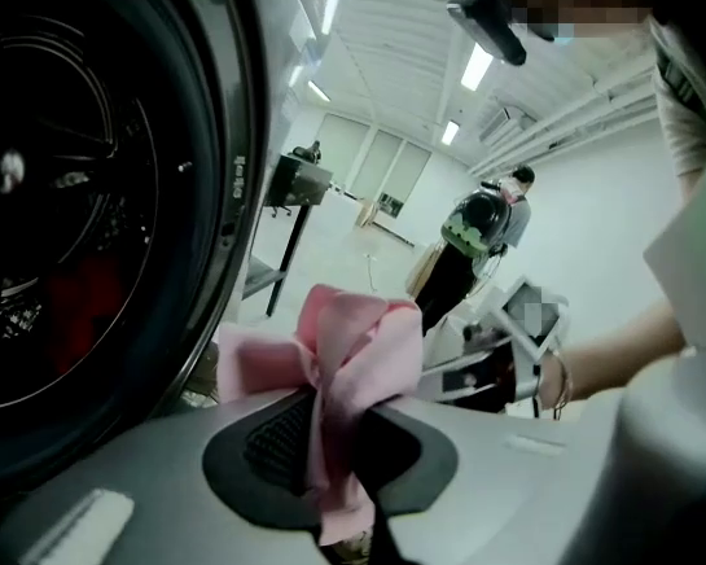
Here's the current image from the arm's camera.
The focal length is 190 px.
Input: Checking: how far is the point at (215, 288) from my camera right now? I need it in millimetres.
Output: 241 mm.
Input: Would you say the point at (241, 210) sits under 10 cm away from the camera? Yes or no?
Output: No.
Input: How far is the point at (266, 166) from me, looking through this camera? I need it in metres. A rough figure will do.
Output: 0.21 m.
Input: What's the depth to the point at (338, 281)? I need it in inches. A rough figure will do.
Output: 78 in.
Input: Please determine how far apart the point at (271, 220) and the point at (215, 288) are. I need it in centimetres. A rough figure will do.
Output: 272 cm.
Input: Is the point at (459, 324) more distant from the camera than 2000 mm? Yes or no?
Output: No.
